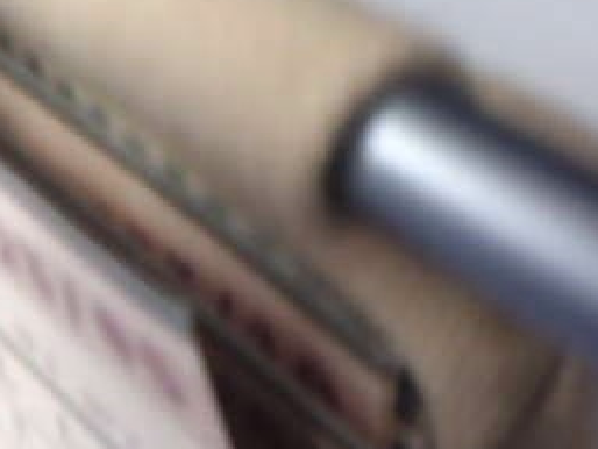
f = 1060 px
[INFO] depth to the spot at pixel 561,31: 23.4cm.
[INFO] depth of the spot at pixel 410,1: 25.0cm.
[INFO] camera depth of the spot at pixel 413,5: 24.8cm.
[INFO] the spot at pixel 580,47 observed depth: 23.1cm.
